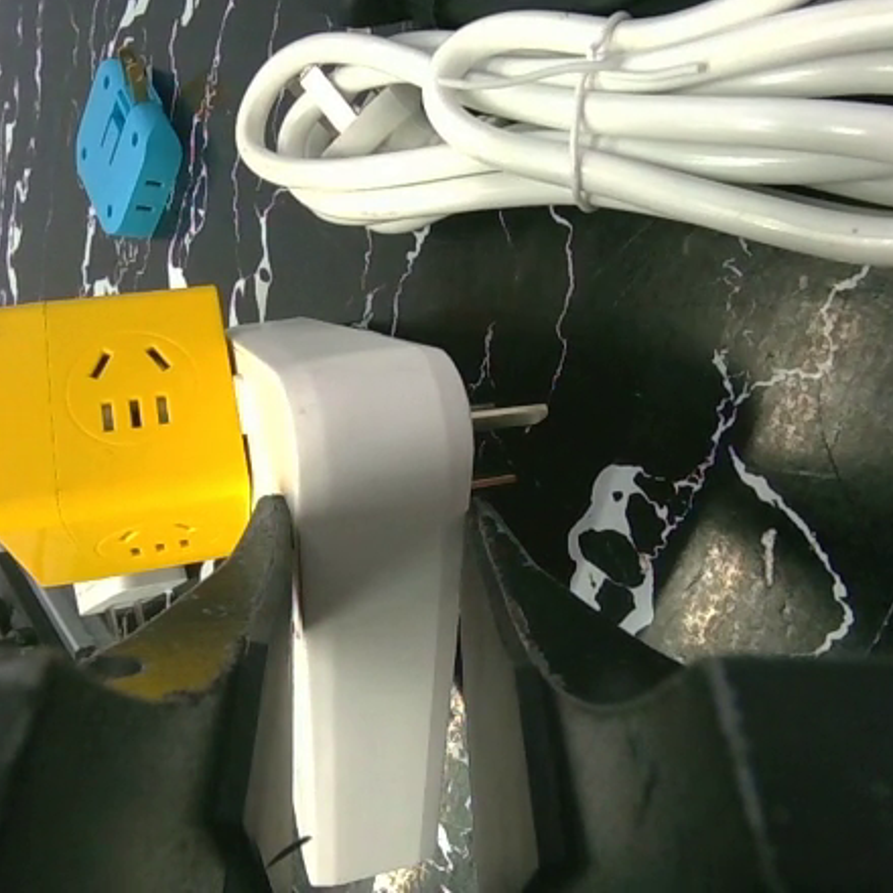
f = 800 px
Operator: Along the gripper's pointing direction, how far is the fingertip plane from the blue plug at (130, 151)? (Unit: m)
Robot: Approx. 0.204 meters.
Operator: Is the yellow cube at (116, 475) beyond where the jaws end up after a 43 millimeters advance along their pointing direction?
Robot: Nope.
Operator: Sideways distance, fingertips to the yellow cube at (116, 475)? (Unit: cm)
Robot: Left 6.4 centimeters.
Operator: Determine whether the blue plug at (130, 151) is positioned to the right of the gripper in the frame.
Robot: Nope.
